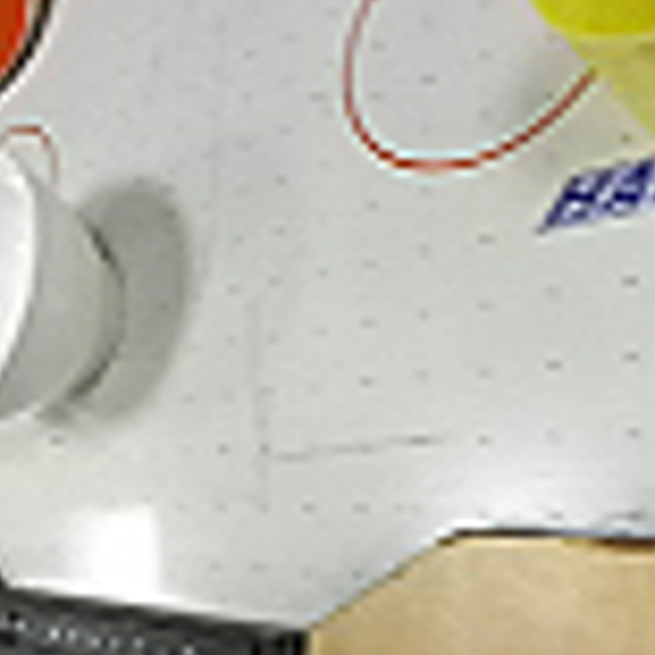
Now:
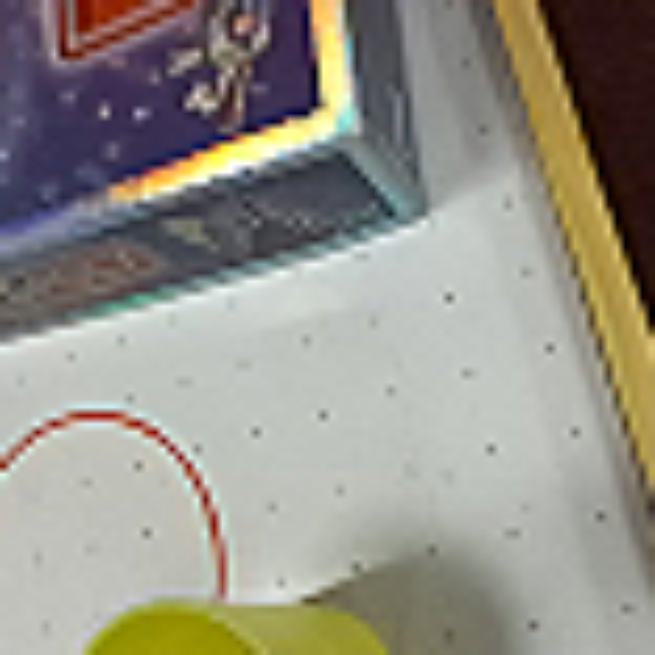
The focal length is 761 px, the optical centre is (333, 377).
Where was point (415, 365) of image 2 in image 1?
out of view
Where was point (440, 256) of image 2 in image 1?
out of view
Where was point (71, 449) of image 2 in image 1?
out of view
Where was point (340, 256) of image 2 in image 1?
out of view
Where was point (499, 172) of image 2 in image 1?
out of view
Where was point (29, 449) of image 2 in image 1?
out of view
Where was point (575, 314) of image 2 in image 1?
out of view
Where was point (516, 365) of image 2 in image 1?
out of view
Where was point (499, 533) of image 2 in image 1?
out of view
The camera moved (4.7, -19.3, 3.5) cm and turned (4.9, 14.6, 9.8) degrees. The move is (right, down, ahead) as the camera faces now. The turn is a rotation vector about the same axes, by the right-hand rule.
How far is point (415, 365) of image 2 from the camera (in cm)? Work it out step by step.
Same point in image 1: out of view, so can't triangulate
Depth by eye ≈ 24.4 cm
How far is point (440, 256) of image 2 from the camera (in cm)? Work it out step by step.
Same point in image 1: out of view, so can't triangulate
Depth by eye ≈ 24.7 cm
